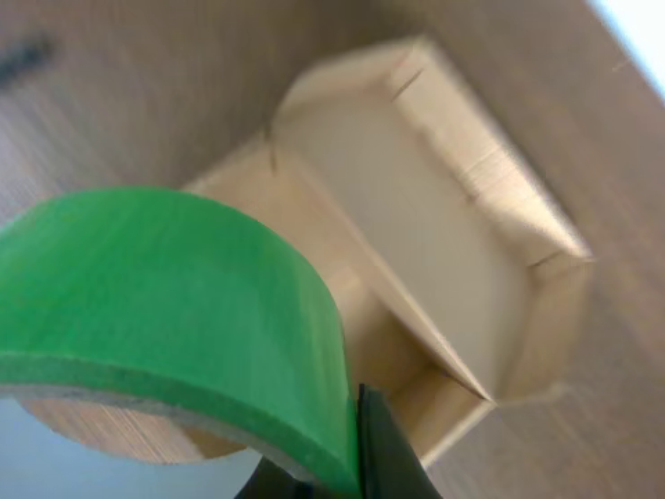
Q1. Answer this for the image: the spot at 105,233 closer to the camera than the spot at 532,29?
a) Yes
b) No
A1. a

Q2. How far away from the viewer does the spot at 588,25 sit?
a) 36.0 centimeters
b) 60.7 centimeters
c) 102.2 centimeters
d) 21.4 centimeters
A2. a

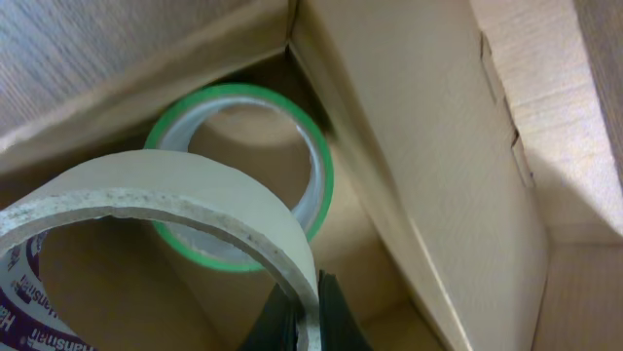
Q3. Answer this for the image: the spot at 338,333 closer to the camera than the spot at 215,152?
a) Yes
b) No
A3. a

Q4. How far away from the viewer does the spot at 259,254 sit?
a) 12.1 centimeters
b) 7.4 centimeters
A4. b

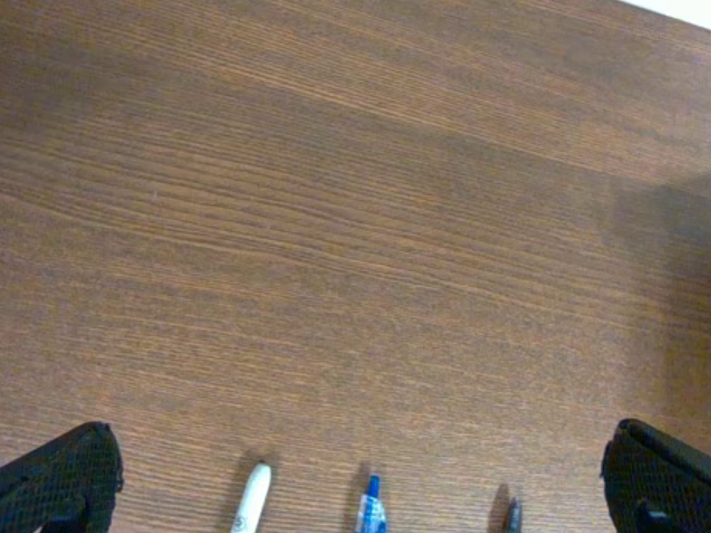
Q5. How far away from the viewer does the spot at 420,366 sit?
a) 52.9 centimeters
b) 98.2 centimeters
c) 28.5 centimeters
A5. c

